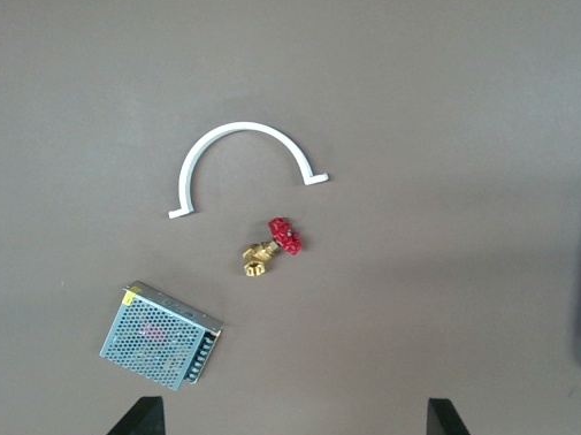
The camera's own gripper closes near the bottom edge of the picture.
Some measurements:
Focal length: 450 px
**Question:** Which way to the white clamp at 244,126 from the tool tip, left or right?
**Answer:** left

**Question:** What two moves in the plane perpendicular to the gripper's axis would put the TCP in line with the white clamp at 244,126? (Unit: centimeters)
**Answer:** 8.4 left; 18.2 up

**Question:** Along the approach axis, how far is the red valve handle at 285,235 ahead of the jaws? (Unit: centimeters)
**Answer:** 37.3

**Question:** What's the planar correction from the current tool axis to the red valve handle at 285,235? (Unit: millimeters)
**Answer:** 35 left; 53 up

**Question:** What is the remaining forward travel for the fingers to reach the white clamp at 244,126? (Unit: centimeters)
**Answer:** 38.3

